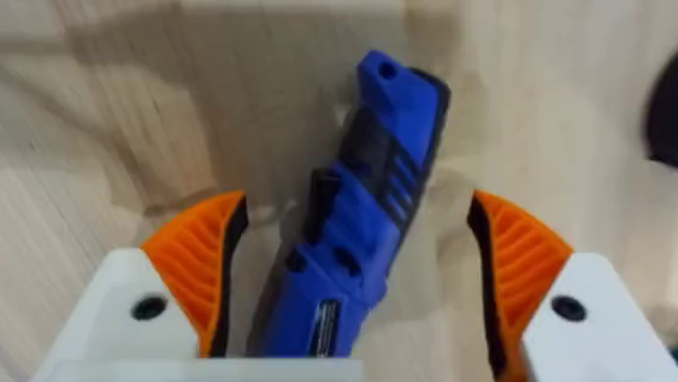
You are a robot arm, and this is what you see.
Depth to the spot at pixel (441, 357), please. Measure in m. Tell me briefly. Measured from the camera, the spot at pixel (441, 357) is 0.302 m away.
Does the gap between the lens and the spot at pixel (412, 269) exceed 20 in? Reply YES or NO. NO.
